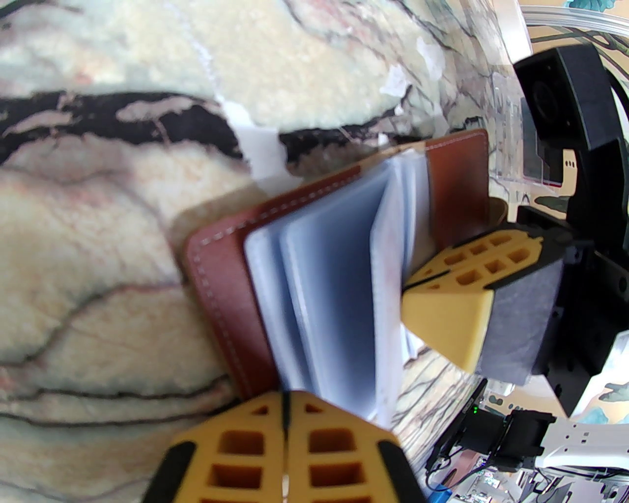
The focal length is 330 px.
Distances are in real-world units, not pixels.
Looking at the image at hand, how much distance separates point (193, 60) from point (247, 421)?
8.4 centimetres

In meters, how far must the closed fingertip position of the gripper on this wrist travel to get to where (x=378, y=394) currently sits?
0.05

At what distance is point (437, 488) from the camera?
49.6cm

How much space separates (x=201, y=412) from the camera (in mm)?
78

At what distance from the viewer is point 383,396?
0.381 ft

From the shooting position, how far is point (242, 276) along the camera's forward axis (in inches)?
2.92

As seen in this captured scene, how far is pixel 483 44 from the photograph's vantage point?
205mm

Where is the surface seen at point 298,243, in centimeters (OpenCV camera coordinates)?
(0.3, 0.0, 7.6)

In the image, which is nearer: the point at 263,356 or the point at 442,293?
the point at 263,356

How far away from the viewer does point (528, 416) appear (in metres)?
0.28

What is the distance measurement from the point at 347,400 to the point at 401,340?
0.127 feet

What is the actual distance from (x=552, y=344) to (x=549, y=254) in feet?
0.13

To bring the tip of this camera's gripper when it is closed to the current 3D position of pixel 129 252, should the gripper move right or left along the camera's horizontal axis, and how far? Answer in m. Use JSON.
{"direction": "left", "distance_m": 0.026}

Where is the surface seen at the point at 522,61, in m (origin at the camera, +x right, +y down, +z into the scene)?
(0.103, -0.078, 0.094)

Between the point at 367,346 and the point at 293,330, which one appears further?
the point at 367,346

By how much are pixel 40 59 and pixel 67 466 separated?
0.09 m

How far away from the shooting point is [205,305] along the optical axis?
70mm

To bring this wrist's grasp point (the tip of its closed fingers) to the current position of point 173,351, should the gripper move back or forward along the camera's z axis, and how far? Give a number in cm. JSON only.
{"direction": "back", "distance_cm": 2.1}

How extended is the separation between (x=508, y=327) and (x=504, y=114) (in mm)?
247

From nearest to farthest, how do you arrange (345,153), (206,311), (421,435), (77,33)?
1. (77,33)
2. (206,311)
3. (345,153)
4. (421,435)

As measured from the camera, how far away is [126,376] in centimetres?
6.3

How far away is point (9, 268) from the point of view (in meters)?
0.04

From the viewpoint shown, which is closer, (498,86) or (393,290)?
(393,290)

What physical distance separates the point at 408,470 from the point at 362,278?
0.193 ft

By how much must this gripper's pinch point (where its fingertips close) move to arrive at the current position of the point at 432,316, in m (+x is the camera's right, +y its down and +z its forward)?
(0.059, -0.019, 0.017)

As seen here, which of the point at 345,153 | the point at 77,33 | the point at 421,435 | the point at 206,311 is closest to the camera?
the point at 77,33

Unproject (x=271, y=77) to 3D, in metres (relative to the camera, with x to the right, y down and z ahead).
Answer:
(-0.003, -0.042, 0.076)
